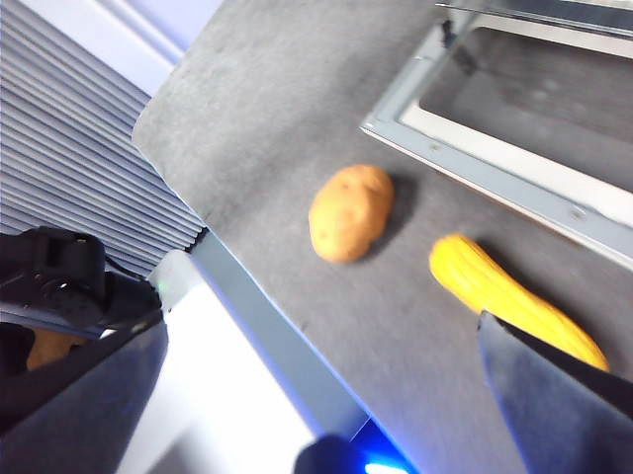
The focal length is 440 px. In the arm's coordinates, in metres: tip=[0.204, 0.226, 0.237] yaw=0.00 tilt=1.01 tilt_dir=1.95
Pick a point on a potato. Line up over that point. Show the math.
Potato: at (351, 211)
Going straight down, the gripper lands at: (487, 423)
Offset right in the picture ≈ -0.069 m
Offset up in the picture ≈ 0.159 m
Picture right, in the arm's axes = (cos(yaw), sin(yaw)) = (cos(0.00), sin(0.00)) = (1.000, 0.000)
Picture up, in the arm's axes = (-sin(yaw), cos(yaw)) = (0.000, 1.000)
Move = offset right * picture right + offset up * picture up = -0.069 * (1.000, 0.000) + 0.159 * (0.000, 1.000) = (-0.069, 0.159) m
New position = tip + move = (0.204, 0.226) + (-0.069, 0.159) = (0.135, 0.385) m
Distance to move = sqrt((-0.069)^2 + 0.159^2) = 0.173 m
Already lined up (within 0.02 m)? 0.173 >= 0.02, so no
